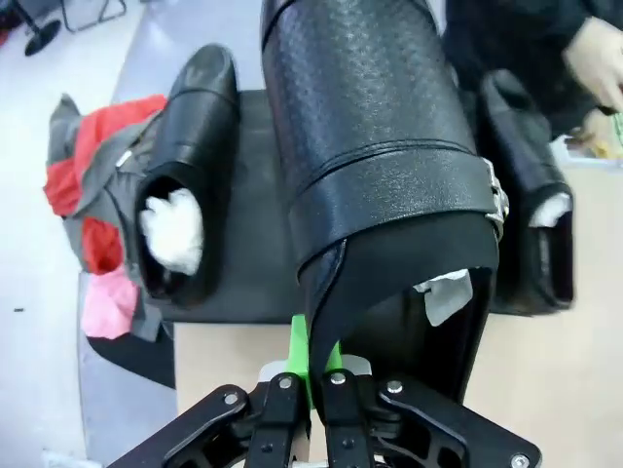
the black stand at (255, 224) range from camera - 366 mm.
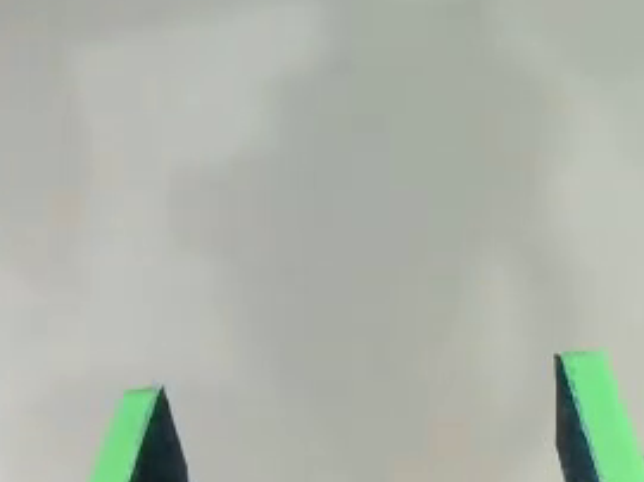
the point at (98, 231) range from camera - 360 mm.
